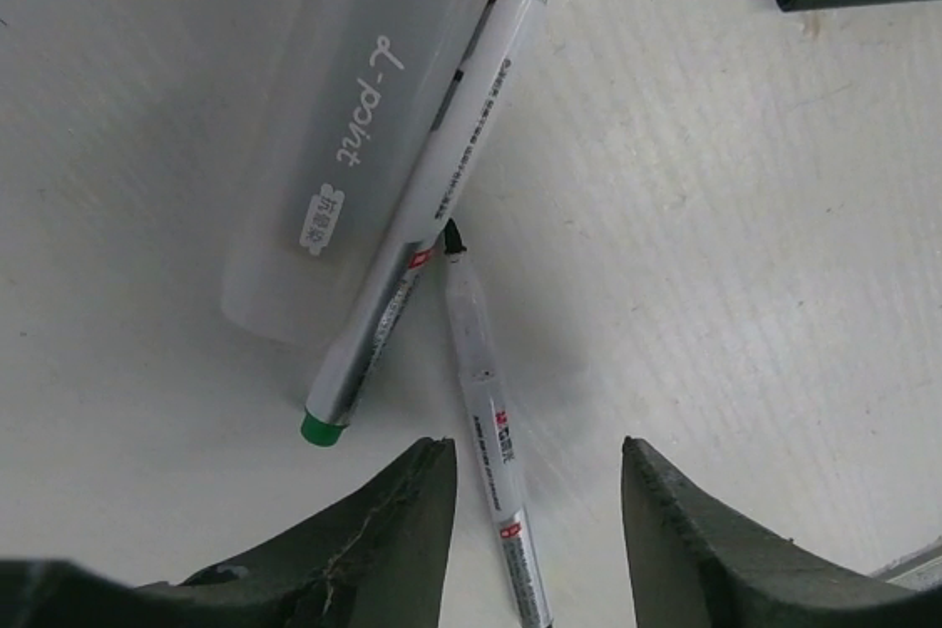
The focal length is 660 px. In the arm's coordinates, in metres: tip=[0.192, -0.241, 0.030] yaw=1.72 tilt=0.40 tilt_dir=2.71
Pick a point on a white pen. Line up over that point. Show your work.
White pen: at (486, 74)
Spot straight below the gripper: (523, 411)
Gap right in the image ≈ -0.007 m
Gap up in the image ≈ 0.078 m
Image right, in the arm's axes = (cos(yaw), sin(yaw)) = (cos(1.72), sin(1.72)) = (-0.149, 0.989)
Image up, in the arm's axes = (-sin(yaw), cos(yaw)) = (-0.989, -0.149)
Move = gap right × image right + gap up × image up = -0.007 × (-0.149, 0.989) + 0.078 × (-0.989, -0.149) = (-0.076, -0.019) m
Goal = tip + move = (0.192, -0.241) + (-0.076, -0.019) = (0.116, -0.260) m
Distance to move = √((-0.076)² + (-0.019)²) = 0.078 m
Lined up before the move (within 0.02 m)? 0.078 ≥ 0.02, so no
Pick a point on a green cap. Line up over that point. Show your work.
Green cap: at (322, 434)
Spot straight below the gripper: (523, 411)
Gap right in the image ≈ -0.047 m
Gap up in the image ≈ 0.005 m (measured parallel to the ground, though from here the point appears below the landing spot)
Image right, in the arm's axes = (cos(yaw), sin(yaw)) = (cos(1.72), sin(1.72)) = (-0.149, 0.989)
Image up, in the arm's axes = (-sin(yaw), cos(yaw)) = (-0.989, -0.149)
Move = gap right × image right + gap up × image up = -0.047 × (-0.149, 0.989) + 0.005 × (-0.989, -0.149) = (0.002, -0.047) m
Goal = tip + move = (0.192, -0.241) + (0.002, -0.047) = (0.194, -0.288) m
Distance to move = √(0.002² + (-0.047)²) = 0.047 m
Lined up before the move (within 0.02 m)? 0.047 ≥ 0.02, so no
